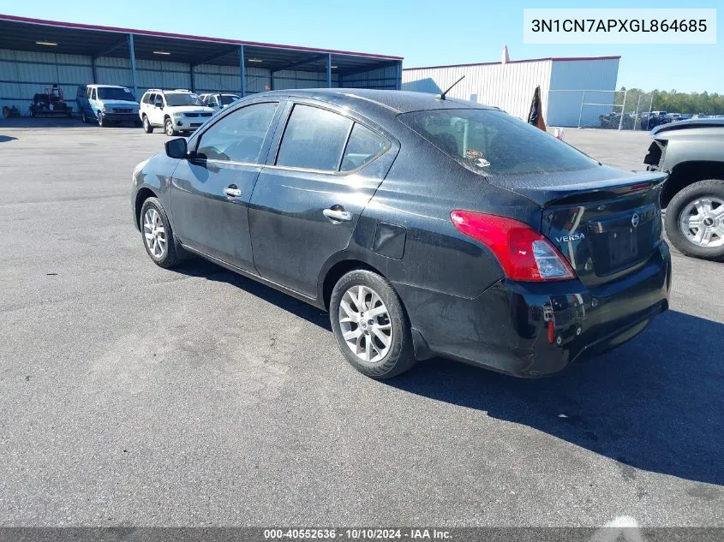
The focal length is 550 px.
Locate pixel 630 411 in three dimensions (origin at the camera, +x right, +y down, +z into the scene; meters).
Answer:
(1.50, 0.79, 3.10)

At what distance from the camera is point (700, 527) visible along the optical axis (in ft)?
7.35

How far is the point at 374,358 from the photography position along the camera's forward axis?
3357 millimetres

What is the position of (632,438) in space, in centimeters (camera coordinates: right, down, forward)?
(139, 86, 285)

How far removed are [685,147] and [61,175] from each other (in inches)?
452

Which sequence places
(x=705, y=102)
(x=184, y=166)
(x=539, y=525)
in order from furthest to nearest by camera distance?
(x=705, y=102) → (x=184, y=166) → (x=539, y=525)

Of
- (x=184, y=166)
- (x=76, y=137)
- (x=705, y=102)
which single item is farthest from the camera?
(x=705, y=102)

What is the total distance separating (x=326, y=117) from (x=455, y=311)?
5.40ft

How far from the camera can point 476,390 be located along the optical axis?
10.9 feet

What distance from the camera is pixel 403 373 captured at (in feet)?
11.2

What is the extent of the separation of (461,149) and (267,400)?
181 centimetres

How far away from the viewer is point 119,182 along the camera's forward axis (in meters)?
11.0

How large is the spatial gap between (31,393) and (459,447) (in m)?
2.42

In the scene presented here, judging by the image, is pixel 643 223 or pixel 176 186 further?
pixel 176 186

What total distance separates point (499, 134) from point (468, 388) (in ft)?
5.31

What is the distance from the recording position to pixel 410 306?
3043 mm

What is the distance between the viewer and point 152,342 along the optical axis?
3.86 metres

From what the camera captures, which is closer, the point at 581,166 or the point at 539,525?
the point at 539,525

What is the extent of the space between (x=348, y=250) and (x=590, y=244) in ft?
4.39

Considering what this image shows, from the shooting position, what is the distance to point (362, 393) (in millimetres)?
3260

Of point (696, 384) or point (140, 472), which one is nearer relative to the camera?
point (140, 472)

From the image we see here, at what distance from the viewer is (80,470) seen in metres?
2.52

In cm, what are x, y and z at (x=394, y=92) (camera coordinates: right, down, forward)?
(24, -130, 402)
